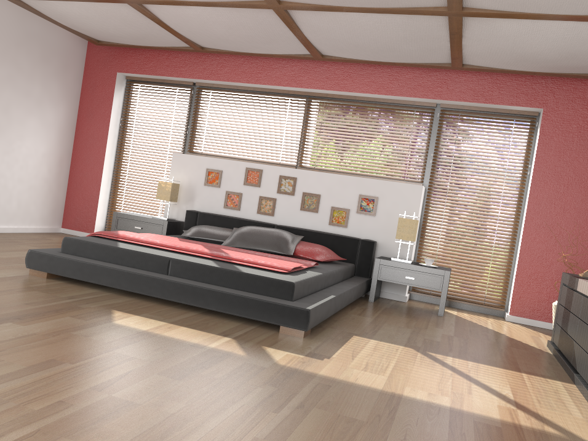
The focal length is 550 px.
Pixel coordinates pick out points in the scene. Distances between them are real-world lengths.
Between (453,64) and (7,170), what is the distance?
4.86 m

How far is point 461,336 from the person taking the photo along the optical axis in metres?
4.24

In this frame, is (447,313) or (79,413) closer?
(79,413)

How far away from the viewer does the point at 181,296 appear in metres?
3.59

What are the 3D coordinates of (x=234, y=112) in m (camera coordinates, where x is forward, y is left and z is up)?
(6.47, 0.71, 1.28)

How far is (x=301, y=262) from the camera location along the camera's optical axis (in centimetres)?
455

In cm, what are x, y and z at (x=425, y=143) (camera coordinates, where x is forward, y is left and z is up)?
(588, -141, 83)

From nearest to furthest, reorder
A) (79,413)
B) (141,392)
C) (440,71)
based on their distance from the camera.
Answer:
(79,413)
(141,392)
(440,71)

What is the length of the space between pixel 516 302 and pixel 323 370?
3301 millimetres

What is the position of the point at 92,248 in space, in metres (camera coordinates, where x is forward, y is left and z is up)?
(3.99, 1.48, -0.21)

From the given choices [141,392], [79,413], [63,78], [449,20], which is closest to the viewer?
[79,413]

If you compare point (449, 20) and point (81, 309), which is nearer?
point (81, 309)

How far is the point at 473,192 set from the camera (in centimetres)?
567

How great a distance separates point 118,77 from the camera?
22.3 feet

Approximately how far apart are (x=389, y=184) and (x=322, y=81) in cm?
138

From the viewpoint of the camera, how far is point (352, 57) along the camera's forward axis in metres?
5.52

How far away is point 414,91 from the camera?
5.69m

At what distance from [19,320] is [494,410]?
2.40 metres

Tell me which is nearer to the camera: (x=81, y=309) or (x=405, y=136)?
(x=81, y=309)

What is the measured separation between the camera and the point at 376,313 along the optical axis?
466 centimetres

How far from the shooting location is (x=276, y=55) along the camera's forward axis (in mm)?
5852

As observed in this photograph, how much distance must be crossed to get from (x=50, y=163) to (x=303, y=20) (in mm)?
3768

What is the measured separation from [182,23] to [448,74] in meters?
2.69
